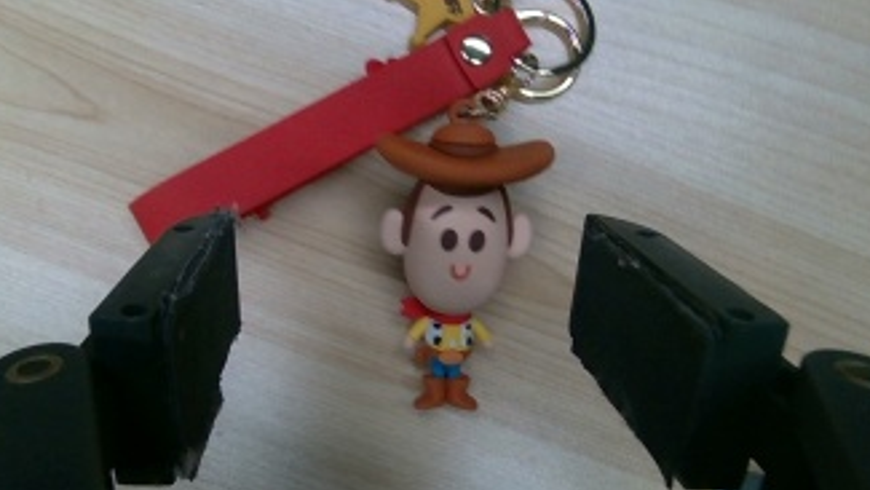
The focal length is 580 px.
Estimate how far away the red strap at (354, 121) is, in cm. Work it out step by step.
True size ~ 10.7 cm
Edge pixels: (145, 235), (524, 30)
Size in pixels = sqrt((524 - 145)**2 + (235 - 30)**2) = 431 px
Depth = focal length * true size / size in pixels = 580 * 10.7 / 431 = 14.4 cm
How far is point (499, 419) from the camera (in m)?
0.157
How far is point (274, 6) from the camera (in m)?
0.156
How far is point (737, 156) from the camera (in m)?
0.155
